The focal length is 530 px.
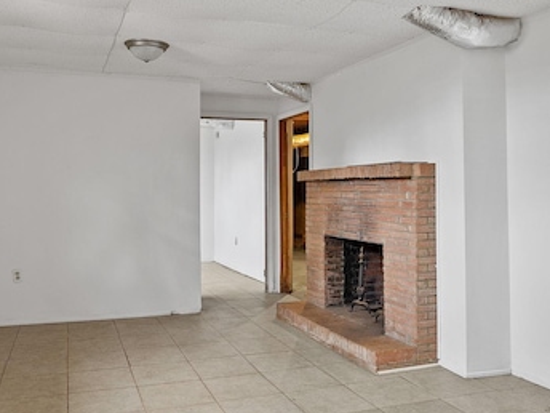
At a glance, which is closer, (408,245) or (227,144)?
(408,245)

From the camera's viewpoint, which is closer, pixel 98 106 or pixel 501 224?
pixel 501 224

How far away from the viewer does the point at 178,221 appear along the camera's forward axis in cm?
523

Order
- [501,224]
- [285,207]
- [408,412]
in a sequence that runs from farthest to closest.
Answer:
[285,207], [501,224], [408,412]

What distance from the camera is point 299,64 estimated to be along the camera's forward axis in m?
4.75

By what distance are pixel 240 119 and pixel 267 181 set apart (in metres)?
0.84

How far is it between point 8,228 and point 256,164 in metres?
3.41

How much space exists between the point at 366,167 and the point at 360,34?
97 centimetres

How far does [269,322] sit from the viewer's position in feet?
16.2

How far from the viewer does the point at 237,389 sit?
326 cm

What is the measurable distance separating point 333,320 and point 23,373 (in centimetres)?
239

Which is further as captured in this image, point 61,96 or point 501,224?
point 61,96

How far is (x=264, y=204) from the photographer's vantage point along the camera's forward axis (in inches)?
262

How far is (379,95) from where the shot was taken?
4466mm

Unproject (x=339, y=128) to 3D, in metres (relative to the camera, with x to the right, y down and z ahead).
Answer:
(0.59, -0.73, 5.07)

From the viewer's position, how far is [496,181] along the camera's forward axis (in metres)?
3.69

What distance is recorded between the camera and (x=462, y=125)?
3.59 metres

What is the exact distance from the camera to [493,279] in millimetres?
3690

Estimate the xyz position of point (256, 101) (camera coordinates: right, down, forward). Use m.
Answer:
(-0.24, -1.25, 6.36)

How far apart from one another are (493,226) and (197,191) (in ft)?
9.09

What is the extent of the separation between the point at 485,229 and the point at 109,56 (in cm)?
317

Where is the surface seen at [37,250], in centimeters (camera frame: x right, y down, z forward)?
(-220, 41, 473)

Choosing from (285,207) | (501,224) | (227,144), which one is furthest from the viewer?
(227,144)
